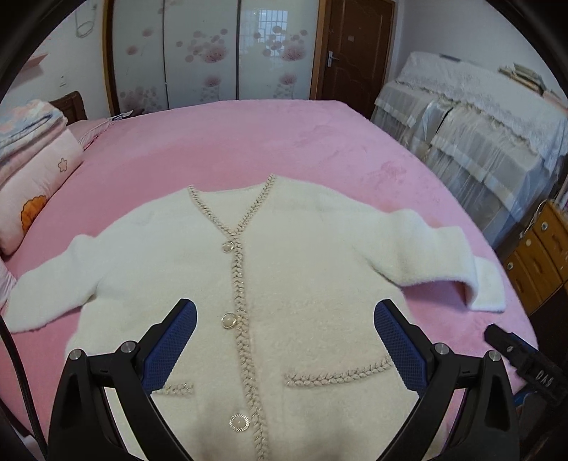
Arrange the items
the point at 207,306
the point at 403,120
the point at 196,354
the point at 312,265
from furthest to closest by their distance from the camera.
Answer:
the point at 403,120
the point at 312,265
the point at 207,306
the point at 196,354

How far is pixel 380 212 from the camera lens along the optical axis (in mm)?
427

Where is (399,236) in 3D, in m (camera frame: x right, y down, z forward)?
(0.214, -0.007, 0.359)

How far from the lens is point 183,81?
4.825 ft

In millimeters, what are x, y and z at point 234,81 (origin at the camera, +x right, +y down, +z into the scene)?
(-434, -1458, 1572)

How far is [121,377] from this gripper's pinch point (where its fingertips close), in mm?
100

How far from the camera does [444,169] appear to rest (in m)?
0.927

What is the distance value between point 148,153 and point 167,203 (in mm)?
402

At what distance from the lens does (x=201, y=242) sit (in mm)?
355

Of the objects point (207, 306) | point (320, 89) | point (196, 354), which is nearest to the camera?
point (196, 354)

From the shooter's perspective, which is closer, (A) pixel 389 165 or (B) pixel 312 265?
(B) pixel 312 265

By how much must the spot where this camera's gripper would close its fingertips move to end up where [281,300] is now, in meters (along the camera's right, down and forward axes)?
(-0.001, 0.048, 0.164)

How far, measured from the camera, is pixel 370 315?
0.924ft

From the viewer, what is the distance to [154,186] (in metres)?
0.490

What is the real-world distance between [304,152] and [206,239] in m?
0.428

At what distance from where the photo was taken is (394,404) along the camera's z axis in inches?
7.45

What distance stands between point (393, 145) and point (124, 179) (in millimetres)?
974

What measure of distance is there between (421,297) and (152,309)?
0.422 metres

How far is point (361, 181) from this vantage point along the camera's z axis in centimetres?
52.6

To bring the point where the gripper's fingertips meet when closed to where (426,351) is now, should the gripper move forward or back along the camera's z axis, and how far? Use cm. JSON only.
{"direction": "back", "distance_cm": 6.8}

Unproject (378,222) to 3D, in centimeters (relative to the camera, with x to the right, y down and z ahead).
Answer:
(18.8, -3.6, 40.0)

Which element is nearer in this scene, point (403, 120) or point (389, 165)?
point (389, 165)

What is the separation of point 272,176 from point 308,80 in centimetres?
180.9

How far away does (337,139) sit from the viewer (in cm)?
72.3

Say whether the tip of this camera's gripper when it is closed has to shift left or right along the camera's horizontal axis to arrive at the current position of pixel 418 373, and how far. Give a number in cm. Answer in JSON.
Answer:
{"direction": "right", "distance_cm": 5.1}

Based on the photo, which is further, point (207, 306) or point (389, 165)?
point (389, 165)

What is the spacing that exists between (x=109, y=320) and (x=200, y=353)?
16.2cm
